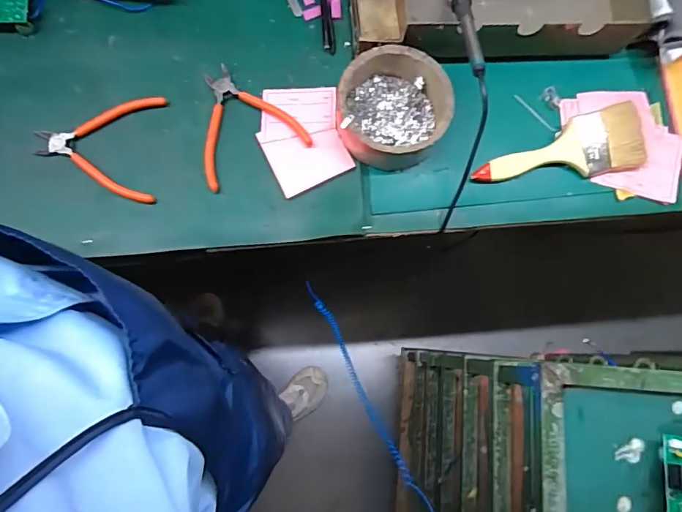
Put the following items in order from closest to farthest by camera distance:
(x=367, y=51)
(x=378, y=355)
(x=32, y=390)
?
1. (x=32, y=390)
2. (x=367, y=51)
3. (x=378, y=355)

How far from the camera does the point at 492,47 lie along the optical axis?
0.541 metres

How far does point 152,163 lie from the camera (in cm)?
53.1

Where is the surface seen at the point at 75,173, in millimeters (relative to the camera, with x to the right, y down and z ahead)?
(-295, -91, 524)

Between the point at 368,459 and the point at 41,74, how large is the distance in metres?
1.018

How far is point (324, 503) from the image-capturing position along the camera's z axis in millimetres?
1131

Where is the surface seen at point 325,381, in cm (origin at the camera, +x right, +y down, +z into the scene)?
(-3.7, 31.3, 117.8)

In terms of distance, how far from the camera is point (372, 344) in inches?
48.25

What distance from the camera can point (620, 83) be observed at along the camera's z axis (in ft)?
1.921

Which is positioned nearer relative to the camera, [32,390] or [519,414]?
[32,390]

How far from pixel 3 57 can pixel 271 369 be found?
0.846 meters

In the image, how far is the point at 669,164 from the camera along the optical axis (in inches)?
21.51

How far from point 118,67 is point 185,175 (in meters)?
0.154

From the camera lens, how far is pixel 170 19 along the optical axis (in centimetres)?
56.2

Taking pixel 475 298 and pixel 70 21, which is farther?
pixel 475 298

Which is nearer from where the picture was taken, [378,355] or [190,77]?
[190,77]

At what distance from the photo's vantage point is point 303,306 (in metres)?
1.498

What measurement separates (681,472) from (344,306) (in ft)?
3.107

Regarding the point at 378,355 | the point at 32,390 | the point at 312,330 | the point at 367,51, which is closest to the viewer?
the point at 32,390

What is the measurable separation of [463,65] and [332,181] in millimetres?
229

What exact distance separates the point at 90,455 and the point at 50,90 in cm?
48.7

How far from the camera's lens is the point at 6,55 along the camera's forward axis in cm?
54.6

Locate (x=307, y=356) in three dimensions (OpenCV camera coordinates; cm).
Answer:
(-8.4, 25.5, 119.4)
